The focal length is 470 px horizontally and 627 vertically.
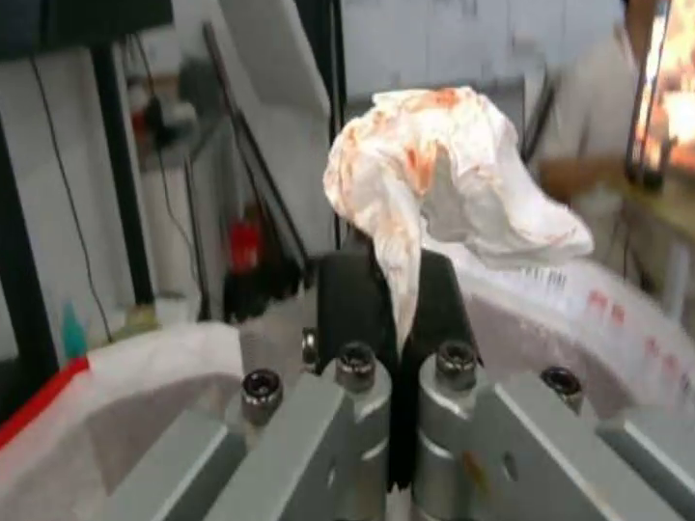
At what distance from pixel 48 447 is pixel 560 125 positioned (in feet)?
6.04

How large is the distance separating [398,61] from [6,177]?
2.26 meters

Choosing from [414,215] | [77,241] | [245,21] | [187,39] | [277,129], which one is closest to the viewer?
[414,215]

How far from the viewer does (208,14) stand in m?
2.33

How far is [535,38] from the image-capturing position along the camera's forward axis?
2.75 m

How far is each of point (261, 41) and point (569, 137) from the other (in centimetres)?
115.1

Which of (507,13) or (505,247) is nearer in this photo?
(505,247)

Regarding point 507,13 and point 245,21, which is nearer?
point 245,21

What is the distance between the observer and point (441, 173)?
0.12 m

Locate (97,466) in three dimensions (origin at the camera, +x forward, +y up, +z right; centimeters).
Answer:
(26.5, -8.8, -14.3)

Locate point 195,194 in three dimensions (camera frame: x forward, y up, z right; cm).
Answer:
(184.1, 19.7, -60.5)

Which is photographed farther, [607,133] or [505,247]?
[607,133]

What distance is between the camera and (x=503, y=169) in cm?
12.2

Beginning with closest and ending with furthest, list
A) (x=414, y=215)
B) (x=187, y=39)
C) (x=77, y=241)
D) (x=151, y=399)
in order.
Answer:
(x=414, y=215), (x=151, y=399), (x=77, y=241), (x=187, y=39)

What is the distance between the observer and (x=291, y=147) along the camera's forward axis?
288.0 cm

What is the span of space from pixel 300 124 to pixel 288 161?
0.20 metres

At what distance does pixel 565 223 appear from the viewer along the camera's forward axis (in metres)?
0.12

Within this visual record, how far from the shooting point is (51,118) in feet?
3.30

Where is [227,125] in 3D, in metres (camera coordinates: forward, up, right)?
(2.395, 0.523, -0.622)

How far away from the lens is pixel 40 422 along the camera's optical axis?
0.25 m

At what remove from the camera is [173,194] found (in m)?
1.73

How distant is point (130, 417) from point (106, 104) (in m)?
1.13

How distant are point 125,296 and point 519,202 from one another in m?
1.41
